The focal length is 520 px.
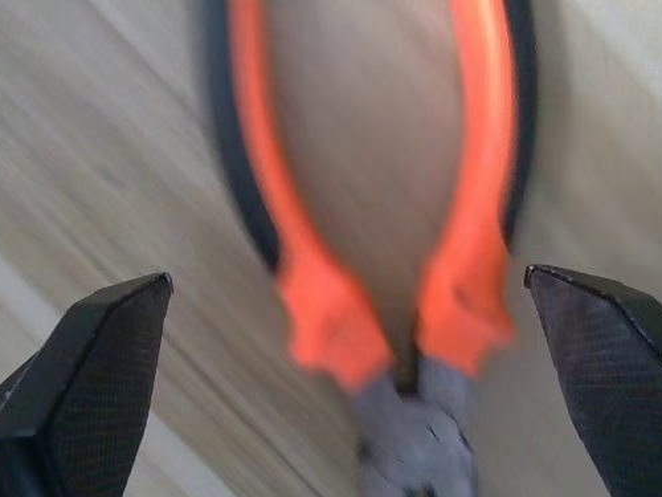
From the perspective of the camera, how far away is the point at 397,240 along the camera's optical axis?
120 millimetres

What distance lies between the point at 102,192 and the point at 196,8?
4.7 cm

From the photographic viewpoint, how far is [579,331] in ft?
0.289

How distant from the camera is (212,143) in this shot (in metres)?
0.117

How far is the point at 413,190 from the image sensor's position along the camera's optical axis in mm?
119

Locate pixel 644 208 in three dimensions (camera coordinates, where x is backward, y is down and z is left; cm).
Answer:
(-12.4, -0.9, -7.2)

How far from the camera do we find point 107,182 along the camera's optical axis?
11.9 cm

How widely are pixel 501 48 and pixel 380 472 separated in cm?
9.9

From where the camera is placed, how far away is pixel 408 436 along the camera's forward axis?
0.121 m

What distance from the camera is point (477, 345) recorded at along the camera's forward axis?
0.111 m

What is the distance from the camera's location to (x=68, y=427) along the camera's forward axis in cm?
6.1

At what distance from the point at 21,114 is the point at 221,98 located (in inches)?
1.87

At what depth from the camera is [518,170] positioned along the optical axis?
0.379ft

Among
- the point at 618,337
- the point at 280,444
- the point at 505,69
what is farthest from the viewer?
the point at 280,444

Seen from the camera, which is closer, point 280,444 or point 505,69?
point 505,69

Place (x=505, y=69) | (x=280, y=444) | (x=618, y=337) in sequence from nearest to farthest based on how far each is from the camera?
(x=618, y=337)
(x=505, y=69)
(x=280, y=444)

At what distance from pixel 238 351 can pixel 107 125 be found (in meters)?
0.062

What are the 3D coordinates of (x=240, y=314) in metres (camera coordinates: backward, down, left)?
(-0.124, 0.016, 0.022)

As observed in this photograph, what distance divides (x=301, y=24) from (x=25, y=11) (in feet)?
0.205

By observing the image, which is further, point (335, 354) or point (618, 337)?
point (335, 354)

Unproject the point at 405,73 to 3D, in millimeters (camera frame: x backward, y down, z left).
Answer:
(-116, -39, -16)
